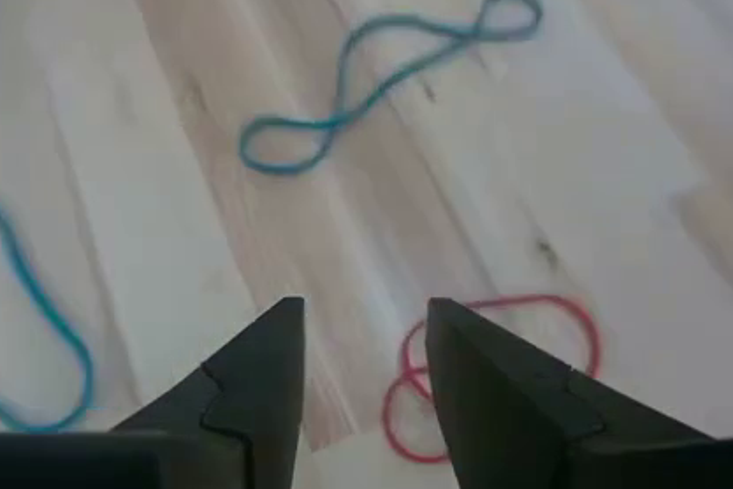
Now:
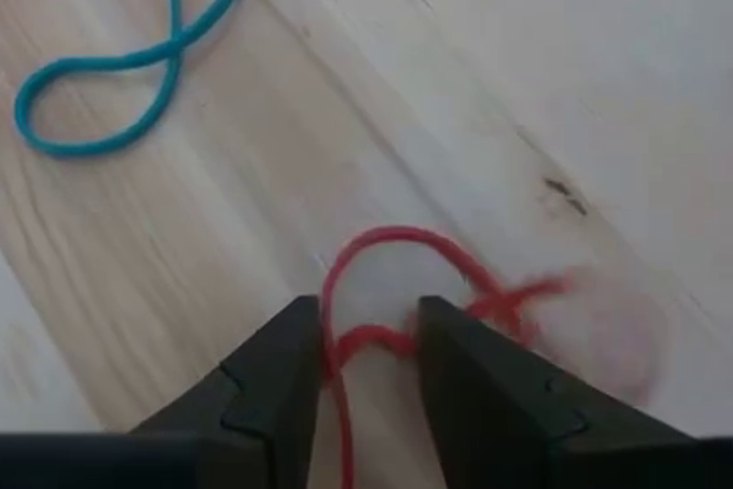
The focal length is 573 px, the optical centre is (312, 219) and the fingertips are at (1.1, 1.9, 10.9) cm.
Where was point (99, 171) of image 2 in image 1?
[280, 185]
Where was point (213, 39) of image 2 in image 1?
[356, 122]
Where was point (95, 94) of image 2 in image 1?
[285, 139]
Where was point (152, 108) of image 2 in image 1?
[314, 154]
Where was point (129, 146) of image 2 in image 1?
[299, 174]
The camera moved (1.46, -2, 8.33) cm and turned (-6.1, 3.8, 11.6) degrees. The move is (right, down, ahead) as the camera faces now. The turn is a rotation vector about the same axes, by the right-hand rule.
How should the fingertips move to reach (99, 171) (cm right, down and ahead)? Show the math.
In image 1: (280, 185)
Lens distortion: small
Without the rotation = (280, 185) rotated by (6.1, -3.8, -11.6) degrees = (229, 134)
Disparity in x = 229 - 99 = 130 px
Pixels from centre = 229 - 312 = -83 px
Depth = (focal length * move right - pixels from centre * move ahead) / disparity = (573 * 1.46 - (-83) * 8.33) / 130 = (836.58 - (-691.39)) / 130 = 1527.97 / 130 = 11.8 cm
Right of the camera = (x - centre x) * depth / focal length = (99 - 312) * 11.8 / 573 = -4.4 cm
Down from the camera = (y - centre y) * depth / focal length = (171 - 219) * 11.8 / 573 = -1.0 cm
Offset = (right, down, depth) - fingertips = (-4.4, -1.0, 11.8) - (1.1, 1.9, 10.9) = (-5.5, -2.9, 0.9) cm
Between the fingers? no
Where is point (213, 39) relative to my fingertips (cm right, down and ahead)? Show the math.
In image 1: (356, 122)
Lens distortion: small
Without the rotation = (356, 122) rotated by (6.1, -3.8, -11.6) degrees = (292, 55)
Disparity in x = 292 - 213 = 79 px
Pixels from centre = 292 - 312 = -20 px
Depth = (focal length * move right - pixels from centre * move ahead) / disparity = (573 * 1.46 - (-20) * 8.33) / 79 = (836.58 - (-166.6)) / 79 = 1003.18 / 79 = 12.7 cm
Right of the camera = (x - centre x) * depth / focal length = (213 - 312) * 12.7 / 573 = -2.2 cm
Down from the camera = (y - centre y) * depth / focal length = (39 - 219) * 12.7 / 573 = -4.0 cm
Offset = (right, down, depth) - fingertips = (-2.2, -4.0, 12.7) - (1.1, 1.9, 10.9) = (-3.3, -5.9, 1.8) cm
Between the fingers? no
